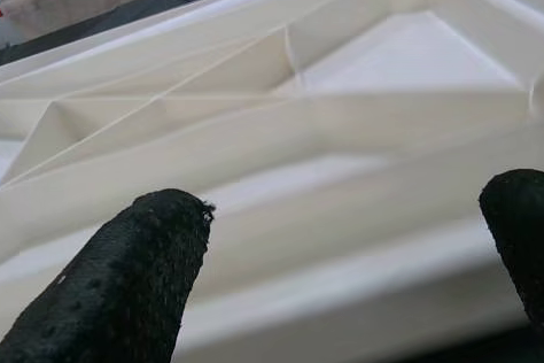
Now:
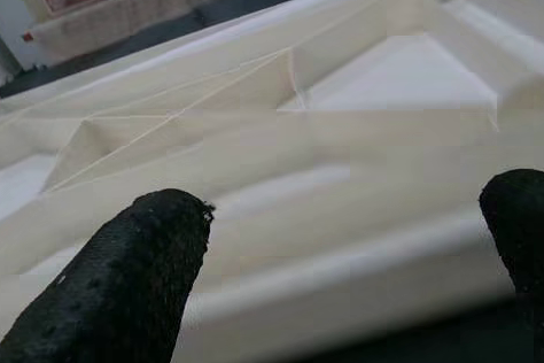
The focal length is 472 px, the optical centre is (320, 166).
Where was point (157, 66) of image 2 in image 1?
[135, 43]
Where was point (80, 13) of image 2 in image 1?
out of view
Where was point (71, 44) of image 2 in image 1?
[45, 21]
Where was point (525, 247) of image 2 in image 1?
on the gripper
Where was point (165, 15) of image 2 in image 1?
out of view
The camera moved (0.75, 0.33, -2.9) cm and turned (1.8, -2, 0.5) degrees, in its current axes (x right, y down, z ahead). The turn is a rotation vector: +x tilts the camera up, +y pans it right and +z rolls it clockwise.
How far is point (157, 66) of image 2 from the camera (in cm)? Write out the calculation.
Match in image 1: (135, 43)
Lens distortion: small
Without the rotation = (135, 43) rotated by (-1.8, 2, -0.5) degrees = (154, 62)
Shift in y = 62 - 66 = -4 px, too small to triangulate
Depth by eye: about 36.4 cm
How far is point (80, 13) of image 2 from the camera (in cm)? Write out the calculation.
Match in image 1: out of view, so can't triangulate
Depth by eye: about 98.0 cm
